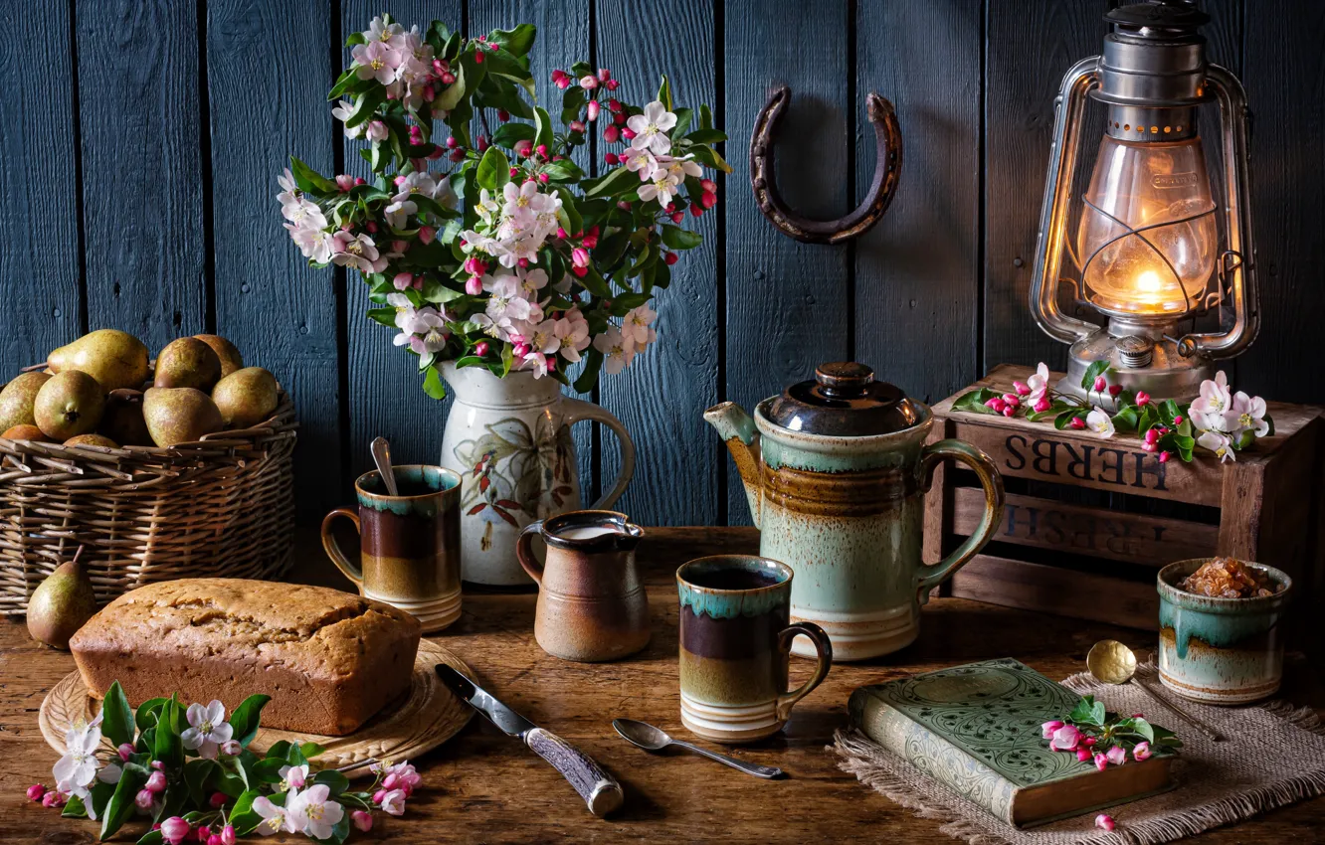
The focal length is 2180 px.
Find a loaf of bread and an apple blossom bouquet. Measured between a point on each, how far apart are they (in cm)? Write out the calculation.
Loaf of bread: pixel (252, 649), depth ≈ 123.4 cm
Apple blossom bouquet: pixel (503, 206), depth ≈ 130.7 cm
Offset in the image plane ≈ 29.3 cm
Depth offset = 130.7 - 123.4 = 7.3 cm
Distance = √(offset in the image plane² + depth offset²) = √(29.3² + 7.3²) = 30.2 cm
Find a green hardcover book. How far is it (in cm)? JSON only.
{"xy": [998, 741], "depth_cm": 117.5}
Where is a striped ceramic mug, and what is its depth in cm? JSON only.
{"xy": [739, 646], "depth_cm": 120.8}
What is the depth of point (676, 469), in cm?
162.2
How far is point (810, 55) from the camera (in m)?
1.527
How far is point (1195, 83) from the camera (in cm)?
135.8
